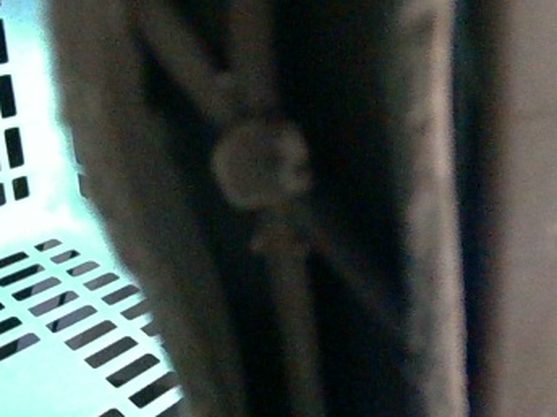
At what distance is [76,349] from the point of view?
270 mm

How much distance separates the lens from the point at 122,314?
0.920 ft

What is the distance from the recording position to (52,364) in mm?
255

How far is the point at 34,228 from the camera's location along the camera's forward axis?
335 mm

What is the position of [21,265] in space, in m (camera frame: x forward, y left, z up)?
(0.305, 0.122, -0.027)

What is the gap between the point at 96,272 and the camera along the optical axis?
302 millimetres

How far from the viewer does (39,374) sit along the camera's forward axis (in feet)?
0.82

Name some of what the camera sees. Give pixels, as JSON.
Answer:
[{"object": "brown handle", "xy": [556, 222]}]

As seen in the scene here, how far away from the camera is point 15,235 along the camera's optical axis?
0.33m

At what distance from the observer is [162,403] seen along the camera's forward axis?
9.45 inches
